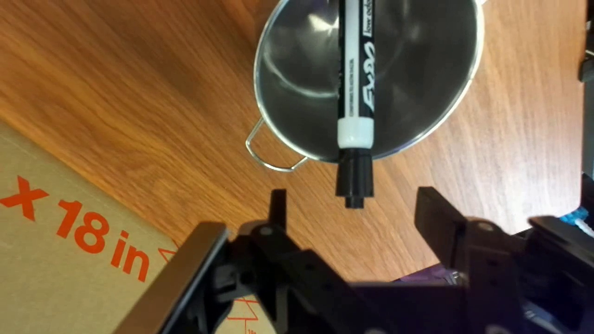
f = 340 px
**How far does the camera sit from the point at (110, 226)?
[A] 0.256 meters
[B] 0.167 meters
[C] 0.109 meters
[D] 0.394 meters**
[A] 0.256 meters

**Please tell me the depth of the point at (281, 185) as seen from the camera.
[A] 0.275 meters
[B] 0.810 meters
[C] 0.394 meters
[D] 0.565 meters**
[A] 0.275 meters

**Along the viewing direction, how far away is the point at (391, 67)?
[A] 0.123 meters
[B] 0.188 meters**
[B] 0.188 meters

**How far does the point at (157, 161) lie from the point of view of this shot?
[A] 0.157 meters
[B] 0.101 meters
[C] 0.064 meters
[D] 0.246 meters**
[D] 0.246 meters

